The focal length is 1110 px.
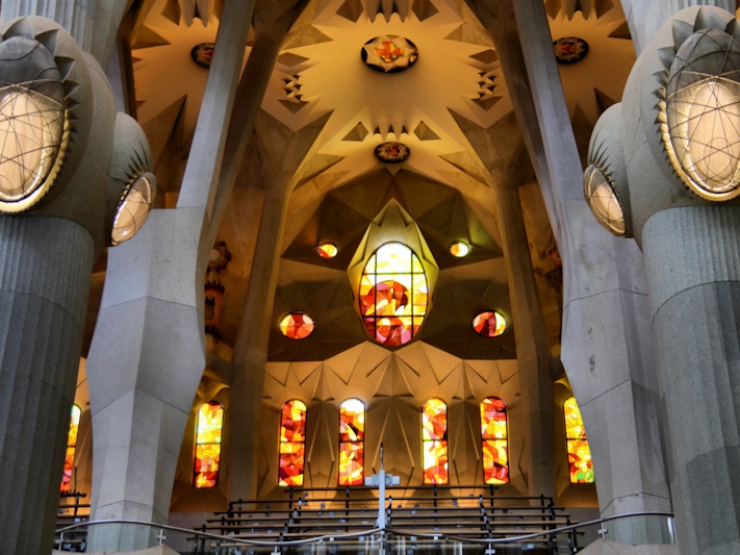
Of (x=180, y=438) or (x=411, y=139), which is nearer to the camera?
(x=180, y=438)

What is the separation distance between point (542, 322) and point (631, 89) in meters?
10.6

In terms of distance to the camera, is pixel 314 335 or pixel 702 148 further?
pixel 314 335

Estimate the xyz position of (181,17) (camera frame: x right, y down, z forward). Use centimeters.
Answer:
(-321, -444, 1895)

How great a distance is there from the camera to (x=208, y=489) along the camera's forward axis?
20148 mm

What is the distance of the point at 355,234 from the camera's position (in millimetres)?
23235

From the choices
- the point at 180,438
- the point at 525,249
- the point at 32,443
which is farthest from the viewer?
the point at 525,249

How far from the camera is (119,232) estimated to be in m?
10.4

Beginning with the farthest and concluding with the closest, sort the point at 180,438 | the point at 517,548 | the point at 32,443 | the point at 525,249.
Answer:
the point at 525,249 → the point at 180,438 → the point at 517,548 → the point at 32,443

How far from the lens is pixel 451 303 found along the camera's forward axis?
22277 millimetres

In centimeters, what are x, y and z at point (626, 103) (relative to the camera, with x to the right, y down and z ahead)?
(230, -156, 996)

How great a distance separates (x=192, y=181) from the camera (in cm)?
1519

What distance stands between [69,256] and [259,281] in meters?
10.8

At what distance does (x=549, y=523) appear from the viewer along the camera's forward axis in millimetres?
13987

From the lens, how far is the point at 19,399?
28.8ft

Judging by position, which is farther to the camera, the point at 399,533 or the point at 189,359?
the point at 189,359

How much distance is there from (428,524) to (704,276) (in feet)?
23.0

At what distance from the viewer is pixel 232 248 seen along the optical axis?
22.3 metres

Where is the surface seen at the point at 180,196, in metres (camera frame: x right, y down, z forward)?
(-2.57, -1.10, 15.06)

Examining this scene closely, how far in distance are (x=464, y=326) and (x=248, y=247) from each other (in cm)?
461

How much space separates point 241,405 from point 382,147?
652 cm

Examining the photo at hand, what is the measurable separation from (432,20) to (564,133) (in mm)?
5324

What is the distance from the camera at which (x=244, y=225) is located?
22.3m
